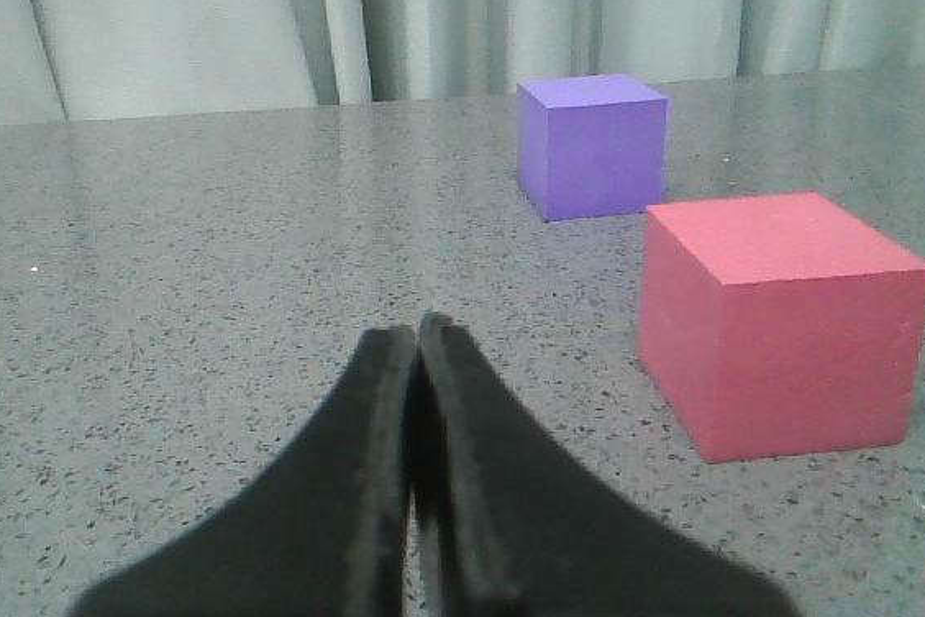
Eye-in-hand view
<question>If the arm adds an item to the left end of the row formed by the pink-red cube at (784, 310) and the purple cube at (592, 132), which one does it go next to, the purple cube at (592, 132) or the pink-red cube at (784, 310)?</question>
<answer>The purple cube.</answer>
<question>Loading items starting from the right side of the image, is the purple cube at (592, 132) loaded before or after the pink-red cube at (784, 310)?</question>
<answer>After.</answer>
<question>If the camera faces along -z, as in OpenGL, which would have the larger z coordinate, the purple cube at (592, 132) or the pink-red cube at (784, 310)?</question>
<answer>The pink-red cube.</answer>
